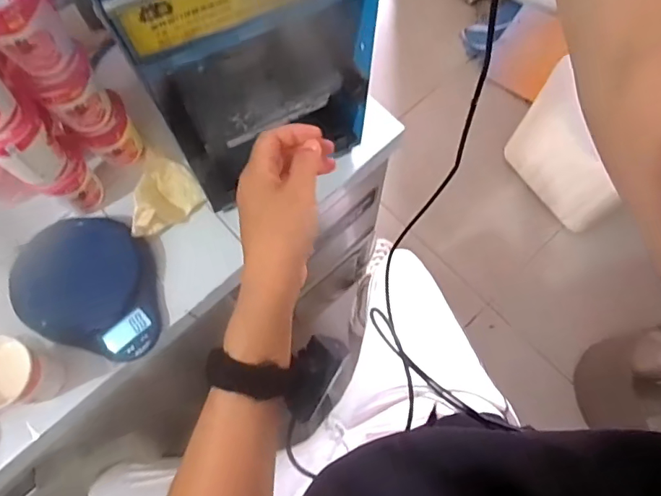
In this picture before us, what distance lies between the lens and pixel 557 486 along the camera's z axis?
240 millimetres

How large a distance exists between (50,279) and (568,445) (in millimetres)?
523

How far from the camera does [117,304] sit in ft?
1.767

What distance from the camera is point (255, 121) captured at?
488 mm

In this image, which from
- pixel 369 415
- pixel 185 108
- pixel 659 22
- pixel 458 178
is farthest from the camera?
pixel 458 178

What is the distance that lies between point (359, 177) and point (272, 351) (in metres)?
0.320

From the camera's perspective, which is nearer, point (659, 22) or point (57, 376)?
point (659, 22)

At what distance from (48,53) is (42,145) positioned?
91 mm

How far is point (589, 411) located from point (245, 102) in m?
1.157

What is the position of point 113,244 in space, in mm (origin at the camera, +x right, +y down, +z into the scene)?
(-249, -5, 554)

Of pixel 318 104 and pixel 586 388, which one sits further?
pixel 586 388

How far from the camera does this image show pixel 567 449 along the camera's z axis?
0.248m

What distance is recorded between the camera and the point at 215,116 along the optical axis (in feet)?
1.604

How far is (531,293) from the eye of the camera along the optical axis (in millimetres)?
1338

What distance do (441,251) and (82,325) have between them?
104.6 cm

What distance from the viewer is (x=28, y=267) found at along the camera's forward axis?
532 mm

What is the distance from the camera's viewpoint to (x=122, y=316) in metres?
0.535

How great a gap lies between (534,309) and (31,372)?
4.024 feet

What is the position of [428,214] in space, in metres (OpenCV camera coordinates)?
(0.283, -0.097, 1.369)

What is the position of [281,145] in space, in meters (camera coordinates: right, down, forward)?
(-0.040, -0.084, 0.395)

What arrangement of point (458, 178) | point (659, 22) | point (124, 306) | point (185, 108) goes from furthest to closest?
point (458, 178) > point (124, 306) > point (185, 108) > point (659, 22)

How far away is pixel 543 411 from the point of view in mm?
1310
